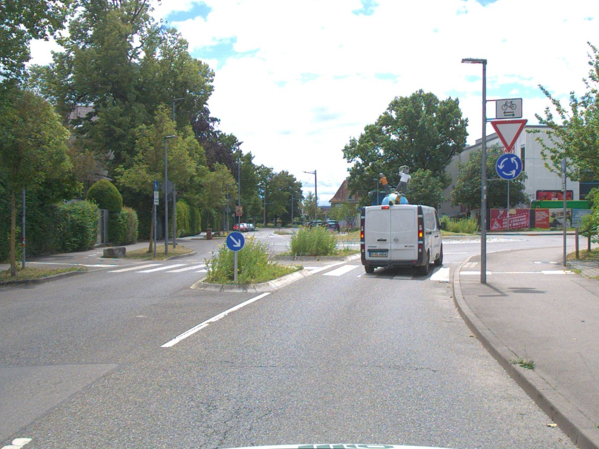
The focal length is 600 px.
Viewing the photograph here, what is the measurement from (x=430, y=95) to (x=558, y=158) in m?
56.2

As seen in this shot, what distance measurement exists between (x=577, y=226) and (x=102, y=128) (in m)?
34.9

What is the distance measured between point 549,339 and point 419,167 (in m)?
66.4

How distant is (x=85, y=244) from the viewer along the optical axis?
1193 inches

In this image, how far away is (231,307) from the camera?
10.3 m

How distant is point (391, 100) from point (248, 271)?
69.5 metres

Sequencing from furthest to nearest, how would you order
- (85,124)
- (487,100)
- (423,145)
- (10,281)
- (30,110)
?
(423,145)
(85,124)
(30,110)
(10,281)
(487,100)

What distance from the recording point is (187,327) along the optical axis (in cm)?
842

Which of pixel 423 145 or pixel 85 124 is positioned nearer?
pixel 85 124

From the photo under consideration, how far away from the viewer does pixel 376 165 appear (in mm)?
73629

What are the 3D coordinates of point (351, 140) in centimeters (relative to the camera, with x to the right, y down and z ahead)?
(659, -1013, 7594)

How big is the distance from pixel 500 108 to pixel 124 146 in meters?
36.5

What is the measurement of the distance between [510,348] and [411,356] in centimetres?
114

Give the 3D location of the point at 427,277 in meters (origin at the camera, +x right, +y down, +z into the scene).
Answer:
(3.51, 1.38, 16.47)

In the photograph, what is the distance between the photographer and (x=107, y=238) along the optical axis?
3660 cm

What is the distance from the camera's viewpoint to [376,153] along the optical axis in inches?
2999

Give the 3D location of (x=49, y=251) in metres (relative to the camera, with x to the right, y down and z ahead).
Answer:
(-10.84, 1.10, 26.50)

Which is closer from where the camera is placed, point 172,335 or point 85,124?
point 172,335

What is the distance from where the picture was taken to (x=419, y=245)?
1645 cm

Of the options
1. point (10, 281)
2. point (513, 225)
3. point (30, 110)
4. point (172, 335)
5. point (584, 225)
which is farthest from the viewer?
point (513, 225)

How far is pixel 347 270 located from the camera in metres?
18.3

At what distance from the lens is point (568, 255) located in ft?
69.6

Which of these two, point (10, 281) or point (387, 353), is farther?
point (10, 281)
